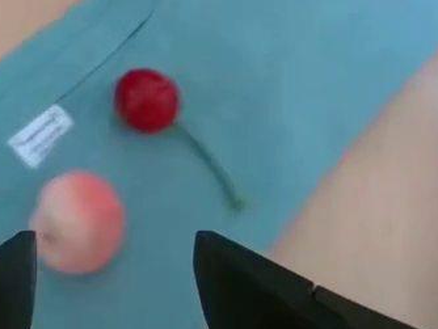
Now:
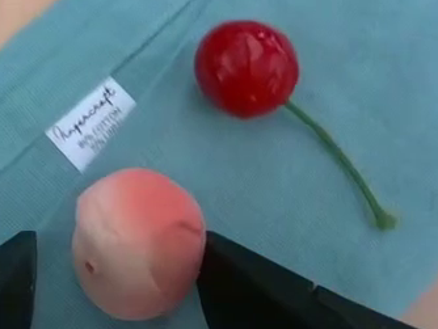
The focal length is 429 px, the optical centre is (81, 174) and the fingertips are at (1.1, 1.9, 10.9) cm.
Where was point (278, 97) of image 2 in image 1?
[168, 120]
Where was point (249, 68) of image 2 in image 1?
[148, 101]
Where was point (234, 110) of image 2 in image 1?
[140, 128]
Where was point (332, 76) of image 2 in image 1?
[206, 108]
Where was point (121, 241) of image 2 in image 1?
[71, 222]
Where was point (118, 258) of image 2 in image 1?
[69, 233]
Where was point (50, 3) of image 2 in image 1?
[14, 49]
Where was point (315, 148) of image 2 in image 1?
[194, 155]
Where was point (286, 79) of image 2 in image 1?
[172, 108]
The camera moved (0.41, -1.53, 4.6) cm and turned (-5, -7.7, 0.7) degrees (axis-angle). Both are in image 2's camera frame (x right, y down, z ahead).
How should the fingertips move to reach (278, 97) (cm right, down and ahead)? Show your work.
Match in image 1: (168, 120)
Lens distortion: small
With the camera's turn undone = (168, 120) rotated by (5, 7.7, -0.7) degrees = (231, 77)
Shift in x = 231 - 278 = -47 px
Pixels from centre = 231 - 81 = 150 px
Depth = (focal length × move right - pixels from centre × move ahead) / shift = (429 × 0.41 - 150 × 4.6) / (-47) = (175.89 - 690) / (-47) = -514.11 / (-47) = 10.9 cm
Right of the camera = (x - centre x) × depth / focal length = (278 - 81) × 10.9 / 429 = 5.0 cm
Down from the camera = (y - centre y) × depth / focal length = (97 - 174) × 10.9 / 429 = -2.0 cm
Offset = (right, down, depth) - fingertips = (5.0, -2.0, 10.9) - (1.1, 1.9, 10.9) = (3.9, -3.9, 0.0) cm
Between the fingers? no
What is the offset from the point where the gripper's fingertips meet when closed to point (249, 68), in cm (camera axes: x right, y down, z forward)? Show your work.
Match in image 1: (148, 101)
Lens distortion: small
With the camera's turn undone = (148, 101) rotated by (5, 7.7, -0.7) degrees = (209, 58)
Shift in x = 209 - 249 = -40 px
Pixels from centre = 209 - 81 = 128 px
Depth = (focal length × move right - pixels from centre × move ahead) / shift = (429 × 0.41 - 128 × 4.6) / (-40) = (175.89 - 588.8) / (-40) = -412.91 / (-40) = 10.3 cm
Right of the camera = (x - centre x) × depth / focal length = (249 - 81) × 10.3 / 429 = 4.0 cm
Down from the camera = (y - centre y) × depth / focal length = (68 - 174) × 10.3 / 429 = -2.5 cm
Offset = (right, down, depth) - fingertips = (4.0, -2.5, 10.3) - (1.1, 1.9, 10.9) = (2.9, -4.4, -0.6) cm
Between the fingers? no
